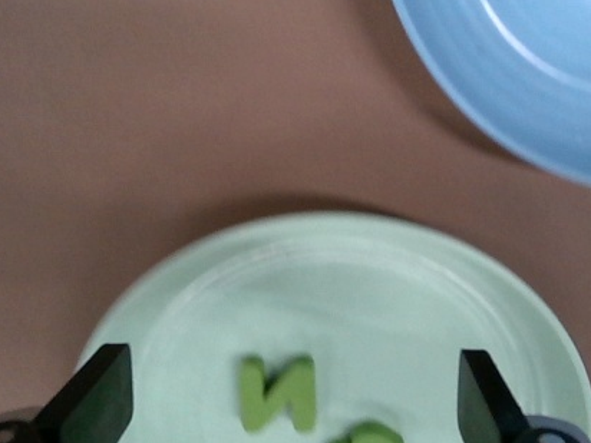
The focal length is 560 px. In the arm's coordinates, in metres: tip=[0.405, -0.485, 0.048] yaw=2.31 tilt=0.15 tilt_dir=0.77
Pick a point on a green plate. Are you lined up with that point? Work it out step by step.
Green plate: pixel (342, 288)
Spot straight below the gripper: (303, 297)
Error right in the picture ≈ 0.015 m
Error up in the picture ≈ 0.003 m
Picture right, in the arm's axes = (cos(yaw), sin(yaw)) = (cos(2.31), sin(2.31)) = (-0.674, 0.739)
Picture up, in the arm's axes = (-sin(yaw), cos(yaw)) = (-0.739, -0.674)
Move = error right × picture right + error up × picture up = 0.015 × (-0.674, 0.739) + 0.003 × (-0.739, -0.674) = (-0.012, 0.009) m
Goal = tip + move = (0.405, -0.485) + (-0.012, 0.009) = (0.393, -0.476) m
Length of the move = √((-0.012)² + 0.009²) = 0.015 m
Lined up (within 0.02 m)? 0.015 < 0.02, so yes
